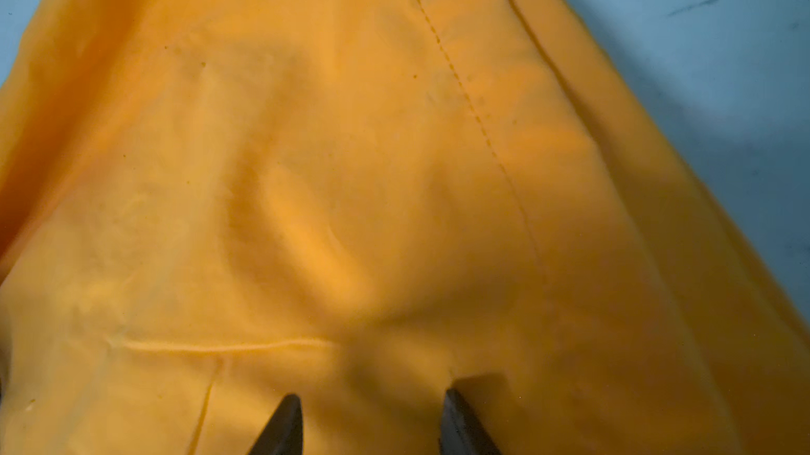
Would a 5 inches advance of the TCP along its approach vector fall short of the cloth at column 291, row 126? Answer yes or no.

no

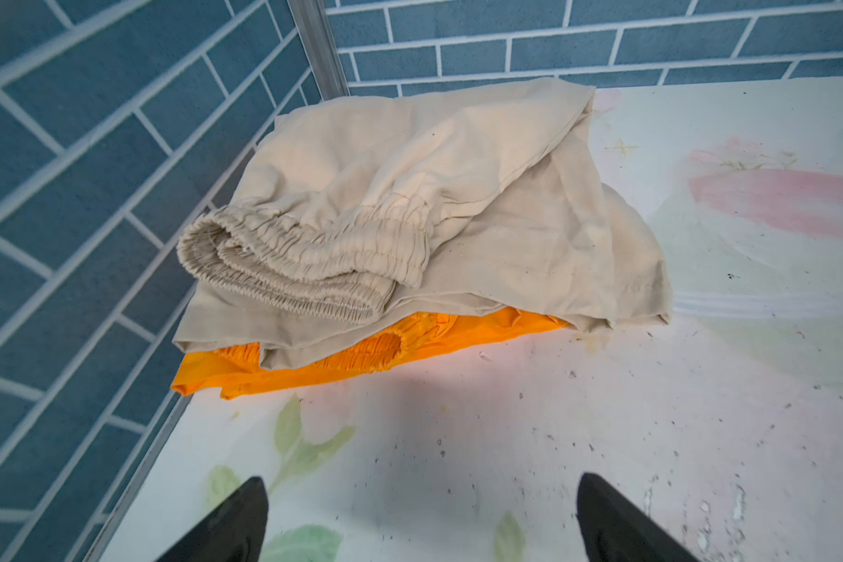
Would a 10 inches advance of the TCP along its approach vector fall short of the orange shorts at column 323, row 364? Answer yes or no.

no

